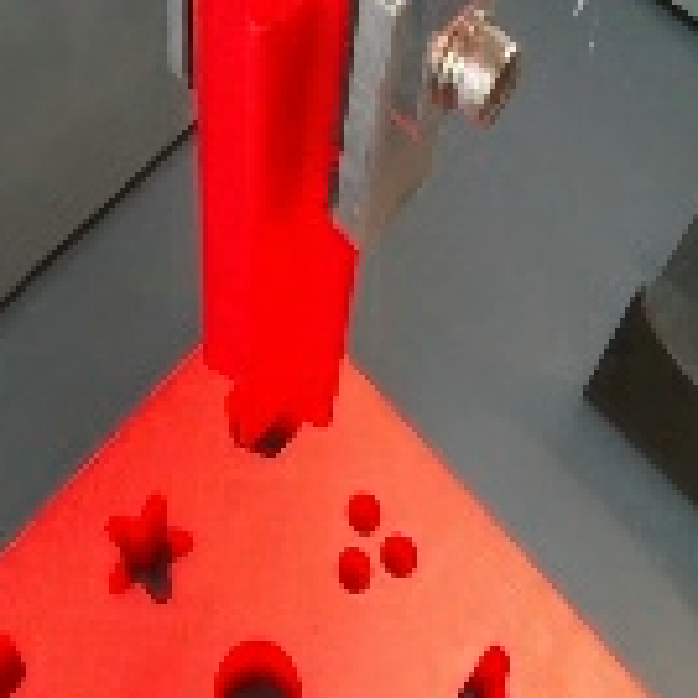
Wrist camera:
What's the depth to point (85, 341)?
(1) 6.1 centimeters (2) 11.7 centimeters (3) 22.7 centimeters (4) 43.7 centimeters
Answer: (4) 43.7 centimeters
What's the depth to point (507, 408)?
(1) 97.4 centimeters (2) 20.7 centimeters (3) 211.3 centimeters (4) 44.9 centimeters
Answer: (4) 44.9 centimeters
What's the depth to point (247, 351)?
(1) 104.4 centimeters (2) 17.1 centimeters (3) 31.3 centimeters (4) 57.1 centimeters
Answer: (2) 17.1 centimeters
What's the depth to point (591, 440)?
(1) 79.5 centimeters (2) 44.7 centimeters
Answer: (2) 44.7 centimeters
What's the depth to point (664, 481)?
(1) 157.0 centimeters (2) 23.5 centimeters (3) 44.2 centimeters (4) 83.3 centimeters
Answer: (3) 44.2 centimeters
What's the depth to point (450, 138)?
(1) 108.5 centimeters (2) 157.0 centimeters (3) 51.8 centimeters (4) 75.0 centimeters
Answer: (3) 51.8 centimeters
